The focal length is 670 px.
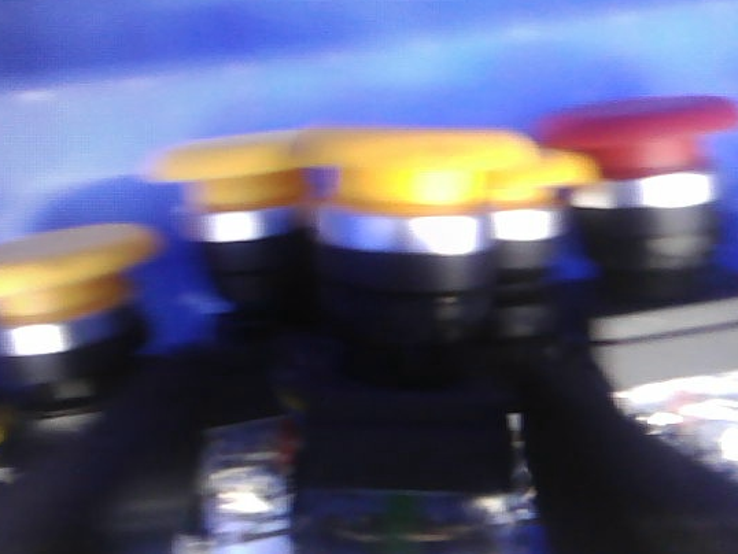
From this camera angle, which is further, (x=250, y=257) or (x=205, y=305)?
(x=205, y=305)

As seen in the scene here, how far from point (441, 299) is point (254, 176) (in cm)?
4.1

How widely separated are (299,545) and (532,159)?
75 mm

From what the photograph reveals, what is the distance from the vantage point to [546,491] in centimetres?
9.7

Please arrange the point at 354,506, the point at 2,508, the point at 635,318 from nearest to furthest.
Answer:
the point at 2,508, the point at 354,506, the point at 635,318

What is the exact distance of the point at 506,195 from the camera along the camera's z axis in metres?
0.120

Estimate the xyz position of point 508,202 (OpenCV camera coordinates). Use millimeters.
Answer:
(25, -13, 121)

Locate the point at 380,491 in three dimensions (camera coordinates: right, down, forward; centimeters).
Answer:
(0.2, 3.0, 9.8)

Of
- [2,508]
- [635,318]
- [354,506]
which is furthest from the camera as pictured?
[635,318]

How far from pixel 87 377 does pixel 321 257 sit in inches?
2.06

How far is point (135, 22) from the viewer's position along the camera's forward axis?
0.467 ft

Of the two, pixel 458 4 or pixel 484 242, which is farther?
pixel 458 4

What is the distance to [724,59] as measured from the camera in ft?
0.496

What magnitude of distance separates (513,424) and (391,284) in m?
0.028

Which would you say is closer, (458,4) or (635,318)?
(635,318)

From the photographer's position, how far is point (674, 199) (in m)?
0.121

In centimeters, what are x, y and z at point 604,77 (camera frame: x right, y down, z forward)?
(5.3, -4.5, 15.1)

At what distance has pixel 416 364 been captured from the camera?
0.361 ft

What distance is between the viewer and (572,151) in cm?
12.6

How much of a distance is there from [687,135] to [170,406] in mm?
101

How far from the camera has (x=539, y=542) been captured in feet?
0.319

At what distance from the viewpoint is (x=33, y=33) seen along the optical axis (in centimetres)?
14.2

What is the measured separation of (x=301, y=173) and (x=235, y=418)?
4.5 centimetres
